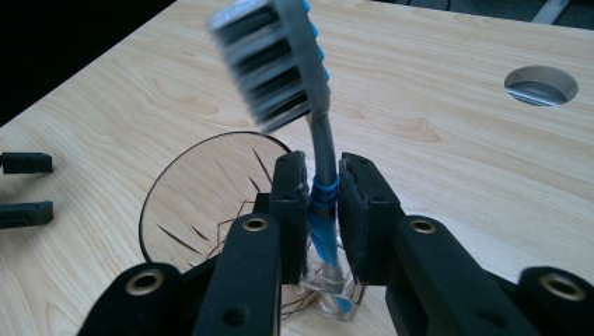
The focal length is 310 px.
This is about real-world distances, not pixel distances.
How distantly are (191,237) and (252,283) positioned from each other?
0.131m

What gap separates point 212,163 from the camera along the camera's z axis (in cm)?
16.5

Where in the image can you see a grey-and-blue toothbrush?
[294,63]

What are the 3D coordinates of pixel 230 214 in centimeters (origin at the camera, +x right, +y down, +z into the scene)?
(-4.4, 3.2, 20.4)

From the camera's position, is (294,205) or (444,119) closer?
(294,205)

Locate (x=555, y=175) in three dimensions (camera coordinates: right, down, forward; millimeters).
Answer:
(177, 5, 206)

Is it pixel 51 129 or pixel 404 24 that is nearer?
pixel 404 24

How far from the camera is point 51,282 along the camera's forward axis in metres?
0.252

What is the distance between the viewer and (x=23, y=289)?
0.254 meters

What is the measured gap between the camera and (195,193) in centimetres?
17.0

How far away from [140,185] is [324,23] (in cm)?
28.4

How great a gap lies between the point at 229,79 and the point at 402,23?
0.683 feet

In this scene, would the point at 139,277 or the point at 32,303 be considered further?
the point at 32,303

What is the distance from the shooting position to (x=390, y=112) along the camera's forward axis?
27.1 cm

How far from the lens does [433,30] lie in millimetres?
323

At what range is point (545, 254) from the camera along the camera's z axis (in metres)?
0.181

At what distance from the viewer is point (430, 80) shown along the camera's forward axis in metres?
0.283

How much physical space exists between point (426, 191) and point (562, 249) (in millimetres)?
82
